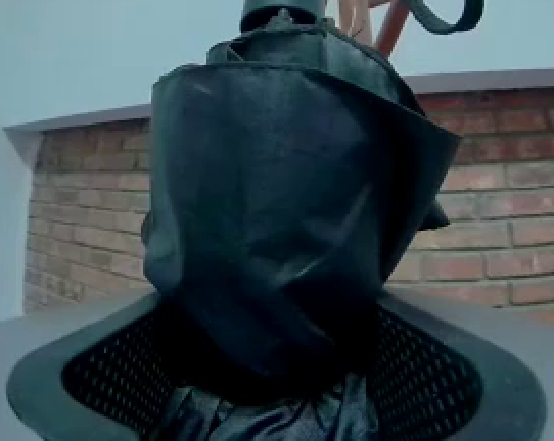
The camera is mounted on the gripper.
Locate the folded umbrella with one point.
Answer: (287, 205)
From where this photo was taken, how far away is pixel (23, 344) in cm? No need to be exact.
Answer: It's about 7 cm away.
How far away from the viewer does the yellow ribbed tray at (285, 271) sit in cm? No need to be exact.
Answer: I can't spot any yellow ribbed tray.
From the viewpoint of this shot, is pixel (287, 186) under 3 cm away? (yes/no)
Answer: No
